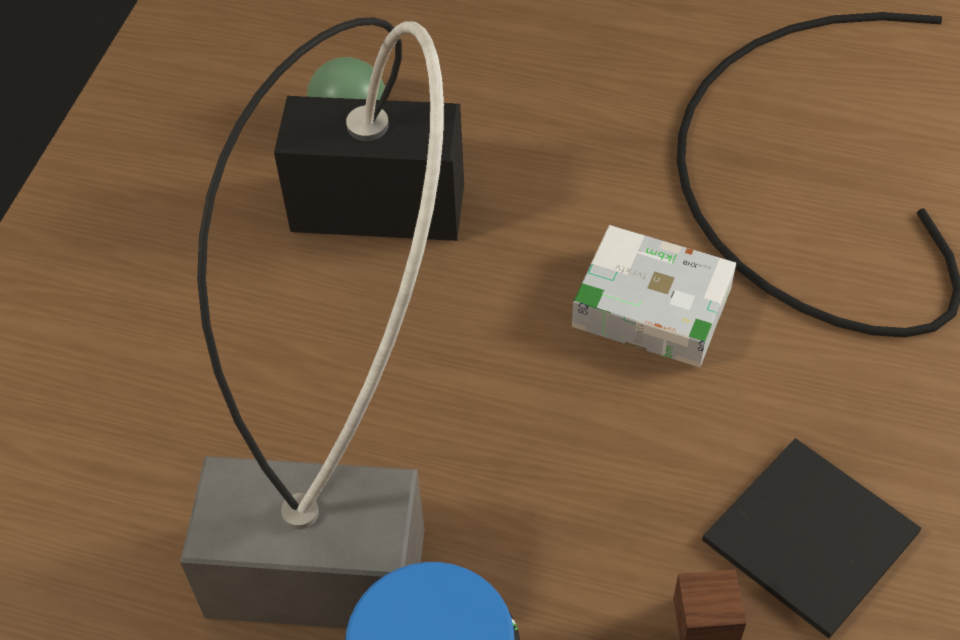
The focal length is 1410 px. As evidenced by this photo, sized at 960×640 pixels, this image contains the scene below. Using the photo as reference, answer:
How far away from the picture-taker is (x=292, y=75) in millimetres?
1055

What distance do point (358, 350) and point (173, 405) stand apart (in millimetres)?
121

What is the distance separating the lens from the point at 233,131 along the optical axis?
2.304 feet

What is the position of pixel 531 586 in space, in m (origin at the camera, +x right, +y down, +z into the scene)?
(0.030, 0.153, 0.807)

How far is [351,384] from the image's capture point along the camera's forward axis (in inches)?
35.08

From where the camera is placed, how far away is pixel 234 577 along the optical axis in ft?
2.461

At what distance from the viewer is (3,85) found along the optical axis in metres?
2.145

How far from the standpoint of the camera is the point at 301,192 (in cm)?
92.8

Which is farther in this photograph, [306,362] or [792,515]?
[306,362]

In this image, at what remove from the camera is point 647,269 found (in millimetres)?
903

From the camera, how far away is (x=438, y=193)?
91.7 cm

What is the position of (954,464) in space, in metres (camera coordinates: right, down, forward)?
(0.286, 0.087, 0.847)

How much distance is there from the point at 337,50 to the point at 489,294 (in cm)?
26.0

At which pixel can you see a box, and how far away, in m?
(653, 295), 0.891 m

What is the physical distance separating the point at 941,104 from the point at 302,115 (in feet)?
1.520

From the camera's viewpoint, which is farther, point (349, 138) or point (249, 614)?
point (349, 138)

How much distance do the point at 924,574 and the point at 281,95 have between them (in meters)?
0.561
